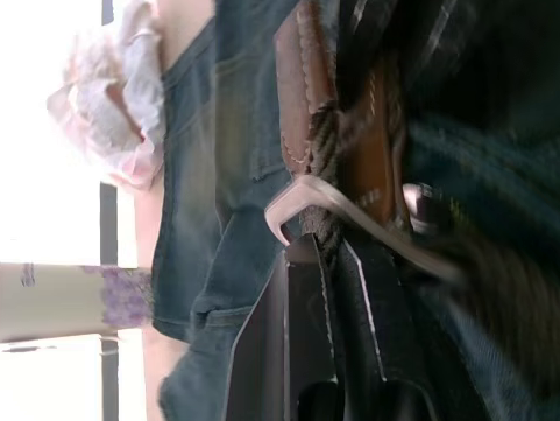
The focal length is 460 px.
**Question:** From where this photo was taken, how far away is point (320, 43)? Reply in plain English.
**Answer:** Seen from the camera, point (320, 43) lies at a depth of 10.6 cm.

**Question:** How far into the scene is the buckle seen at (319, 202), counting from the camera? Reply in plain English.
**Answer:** In this image, the depth of the buckle seen at (319, 202) is roughly 9.1 cm.

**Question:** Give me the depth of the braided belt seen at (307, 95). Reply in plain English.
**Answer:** The depth at the braided belt seen at (307, 95) is 10.3 cm.

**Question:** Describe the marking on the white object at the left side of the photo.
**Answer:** It has a purple, flower-like pattern at one end.

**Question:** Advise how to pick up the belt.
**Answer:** Grip it firmly near the buckle and lift slowly.

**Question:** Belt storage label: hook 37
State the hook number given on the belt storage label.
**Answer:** The label gives hook 37.

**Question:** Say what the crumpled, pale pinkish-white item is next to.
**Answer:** It is next to the blue denim fabric.

